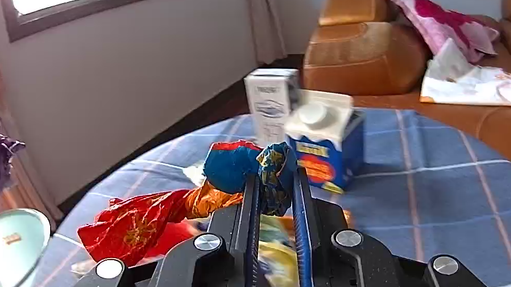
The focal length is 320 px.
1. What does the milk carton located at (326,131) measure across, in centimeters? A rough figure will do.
~9 cm
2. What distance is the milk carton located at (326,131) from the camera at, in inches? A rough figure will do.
~14 in
